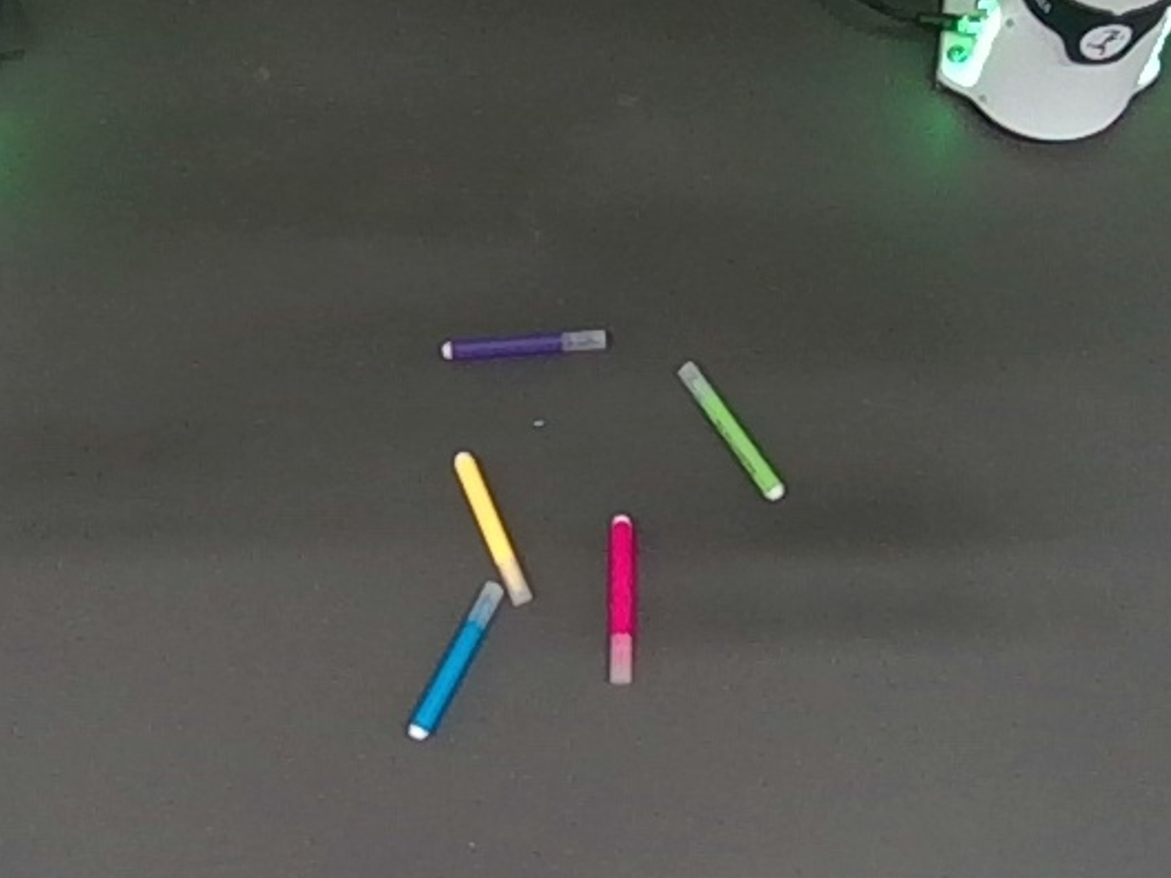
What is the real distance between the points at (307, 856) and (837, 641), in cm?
42.5
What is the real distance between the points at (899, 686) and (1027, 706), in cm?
9.2
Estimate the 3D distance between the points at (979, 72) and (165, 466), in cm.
75.5
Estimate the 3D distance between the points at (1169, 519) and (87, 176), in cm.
92.6
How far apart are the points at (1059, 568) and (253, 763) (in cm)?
62.3
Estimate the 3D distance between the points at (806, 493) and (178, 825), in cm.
54.0
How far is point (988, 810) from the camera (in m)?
1.032
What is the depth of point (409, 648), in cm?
109.6
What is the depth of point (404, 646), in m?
1.098
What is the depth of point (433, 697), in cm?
107.3
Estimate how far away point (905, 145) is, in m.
1.229
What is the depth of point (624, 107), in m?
1.244
